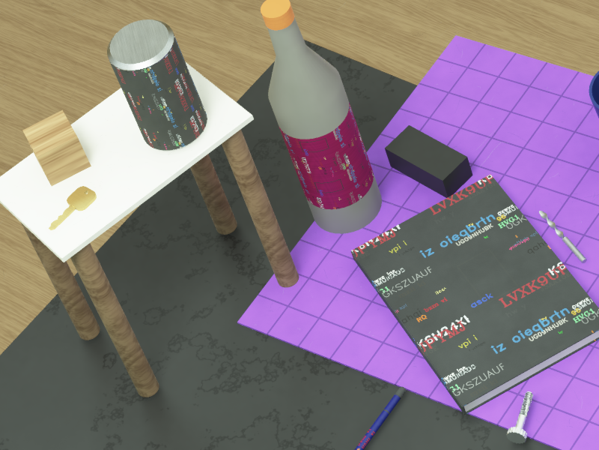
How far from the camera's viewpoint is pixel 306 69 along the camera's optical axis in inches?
94.48

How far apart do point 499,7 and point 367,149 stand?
45.12 inches

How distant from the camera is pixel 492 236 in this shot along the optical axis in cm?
248.0

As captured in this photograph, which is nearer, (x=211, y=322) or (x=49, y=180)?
(x=49, y=180)

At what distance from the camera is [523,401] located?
2.338 metres

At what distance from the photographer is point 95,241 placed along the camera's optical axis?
361.3 centimetres

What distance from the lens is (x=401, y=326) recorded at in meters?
2.451

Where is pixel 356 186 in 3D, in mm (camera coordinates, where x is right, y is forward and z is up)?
(59, 2509, 40)

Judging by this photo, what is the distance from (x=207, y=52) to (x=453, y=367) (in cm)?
152.5

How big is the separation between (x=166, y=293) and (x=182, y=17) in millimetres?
1386

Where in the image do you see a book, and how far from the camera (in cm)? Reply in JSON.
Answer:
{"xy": [479, 293], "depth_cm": 243.5}

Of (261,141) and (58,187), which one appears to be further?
(261,141)

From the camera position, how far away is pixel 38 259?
3619 mm

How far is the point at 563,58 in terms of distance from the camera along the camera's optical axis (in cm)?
361.7

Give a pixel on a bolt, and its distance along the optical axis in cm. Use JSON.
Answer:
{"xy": [517, 430], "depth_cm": 230.8}

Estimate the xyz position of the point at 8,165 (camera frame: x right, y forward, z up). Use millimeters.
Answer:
(-454, 3768, 93)

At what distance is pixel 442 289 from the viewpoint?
2451 millimetres

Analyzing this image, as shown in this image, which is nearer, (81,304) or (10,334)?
(81,304)

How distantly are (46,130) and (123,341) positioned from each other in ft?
0.750
